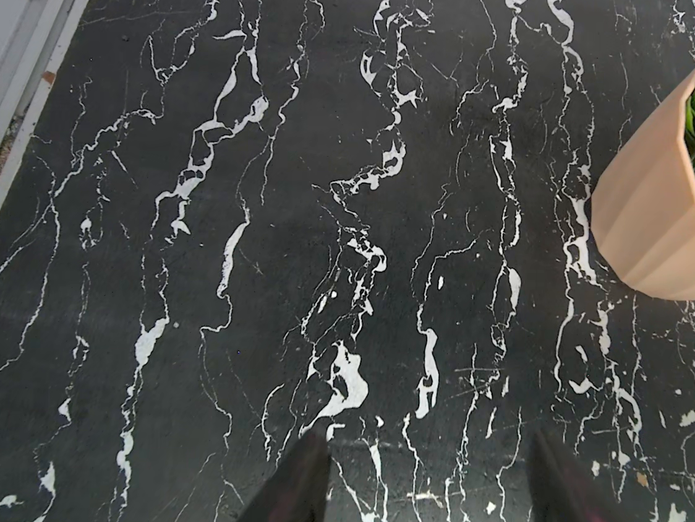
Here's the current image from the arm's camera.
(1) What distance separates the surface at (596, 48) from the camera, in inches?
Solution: 12.1
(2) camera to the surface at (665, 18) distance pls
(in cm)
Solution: 31.0
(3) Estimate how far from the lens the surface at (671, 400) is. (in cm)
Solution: 25.8
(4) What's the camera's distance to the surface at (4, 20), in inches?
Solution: 14.9
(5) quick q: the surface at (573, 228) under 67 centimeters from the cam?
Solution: Yes.
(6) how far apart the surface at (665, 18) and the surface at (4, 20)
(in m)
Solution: 0.560
